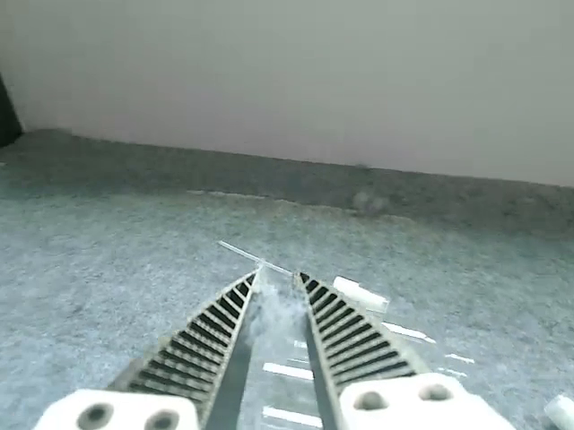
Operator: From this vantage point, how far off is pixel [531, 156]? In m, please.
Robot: Approximately 0.43 meters
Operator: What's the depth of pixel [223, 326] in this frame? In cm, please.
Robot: Approximately 10 centimeters
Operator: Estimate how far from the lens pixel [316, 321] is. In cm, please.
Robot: Approximately 11 centimeters
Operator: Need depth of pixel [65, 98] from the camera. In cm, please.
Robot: Approximately 53 centimeters
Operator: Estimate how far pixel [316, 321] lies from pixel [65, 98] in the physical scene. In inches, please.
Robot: Approximately 21 inches
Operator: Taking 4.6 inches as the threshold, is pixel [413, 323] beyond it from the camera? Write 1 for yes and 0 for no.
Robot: 1
